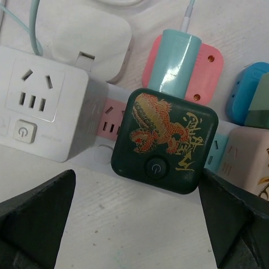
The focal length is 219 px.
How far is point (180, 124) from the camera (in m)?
0.129
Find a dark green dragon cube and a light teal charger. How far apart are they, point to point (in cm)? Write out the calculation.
Dark green dragon cube: at (165, 139), depth ≈ 13.0 cm
Light teal charger: at (175, 59), depth ≈ 14.3 cm
Difference in the image plane ≈ 5.3 cm
Depth difference = 14.3 − 13.0 = 1.3 cm
Total distance = √(difference in the image plane² + depth difference²) = √(5.3² + 1.3²) = 5.5 cm
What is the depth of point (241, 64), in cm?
20.9
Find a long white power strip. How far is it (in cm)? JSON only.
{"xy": [101, 152], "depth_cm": 22.3}
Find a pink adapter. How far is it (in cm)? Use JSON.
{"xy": [208, 61], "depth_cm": 19.1}
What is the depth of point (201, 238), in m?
0.232
